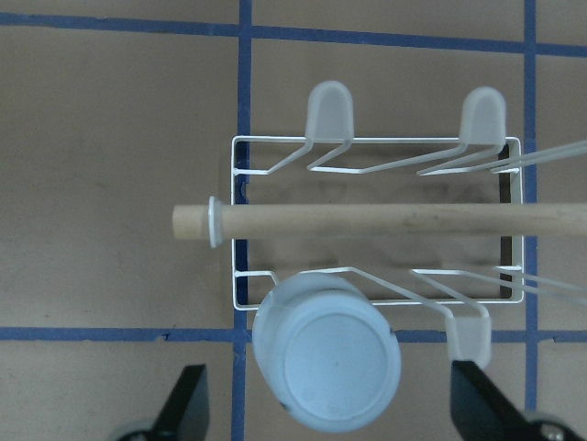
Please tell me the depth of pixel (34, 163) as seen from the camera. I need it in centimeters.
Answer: 32.4 centimeters
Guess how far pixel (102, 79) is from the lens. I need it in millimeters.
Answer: 329 millimeters
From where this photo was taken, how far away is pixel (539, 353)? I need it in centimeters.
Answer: 35.2 centimeters
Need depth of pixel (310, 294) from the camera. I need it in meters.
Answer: 0.189 meters
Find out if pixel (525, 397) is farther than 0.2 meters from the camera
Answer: yes
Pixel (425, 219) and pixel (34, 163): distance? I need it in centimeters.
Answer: 29.8 centimeters
